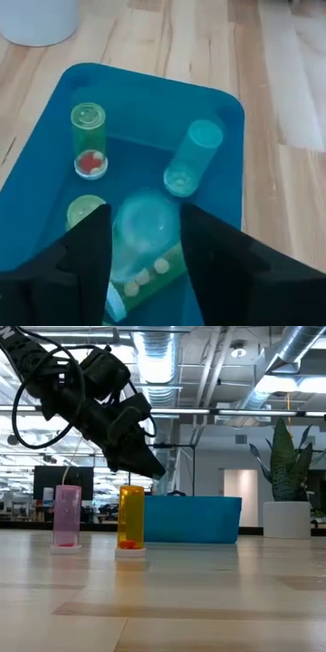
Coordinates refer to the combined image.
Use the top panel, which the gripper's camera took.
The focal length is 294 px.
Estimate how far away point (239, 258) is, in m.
0.06
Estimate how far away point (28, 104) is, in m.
0.28
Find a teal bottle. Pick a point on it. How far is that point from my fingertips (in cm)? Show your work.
Where the fingertips would meet: pixel (150, 217), depth ≈ 11.0 cm
Teal bottle: pixel (192, 158), depth ≈ 19.6 cm
Forward = object depth - fingertip depth = 19.6 - 11.0 = 8.6 cm
Right of the fingertips ≈ 3.6 cm
Down from the fingertips ≈ -2.4 cm
Distance = √(forward² + right² + down²) = √(8.6² + 3.6² + (-2.4)²) = 9.6 cm
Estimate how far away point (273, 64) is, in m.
0.34
